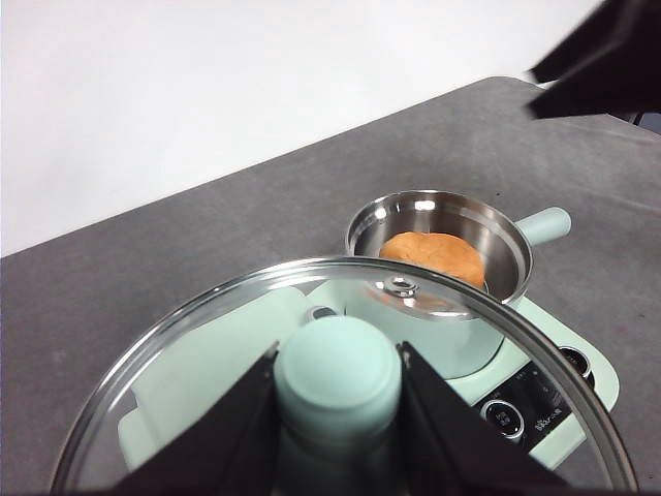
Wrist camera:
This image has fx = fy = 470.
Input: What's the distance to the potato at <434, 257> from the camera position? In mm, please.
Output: 397
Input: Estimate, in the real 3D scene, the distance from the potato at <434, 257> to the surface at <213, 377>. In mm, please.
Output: 263
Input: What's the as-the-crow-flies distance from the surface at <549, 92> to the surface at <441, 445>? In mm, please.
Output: 178
